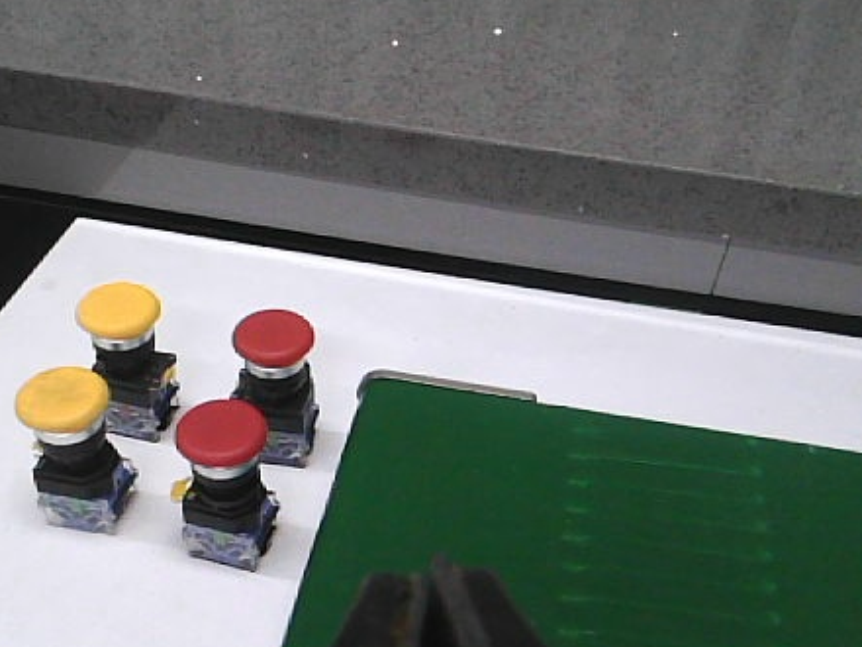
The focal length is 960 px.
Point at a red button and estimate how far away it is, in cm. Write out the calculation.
Position in the image: (275, 338)
Edges: (234, 339), (314, 339)
Apparent size = 314 − 234 = 80 px
Actual size ≈ 3.7 cm
Depth = focal length × actual size / apparent size = 960 × 3.7 / 80 = 44.4 cm
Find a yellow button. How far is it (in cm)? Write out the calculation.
Position in the image: (61, 398)
Edges: (16, 399), (108, 399)
Apparent size = 108 − 16 = 92 px
Actual size ≈ 3.7 cm
Depth = focal length × actual size / apparent size = 960 × 3.7 / 92 = 38.6 cm
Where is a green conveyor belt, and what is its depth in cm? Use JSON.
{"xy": [841, 604], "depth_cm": 36.4}
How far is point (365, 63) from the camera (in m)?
0.611
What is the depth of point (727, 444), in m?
0.422
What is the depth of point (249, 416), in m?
0.408
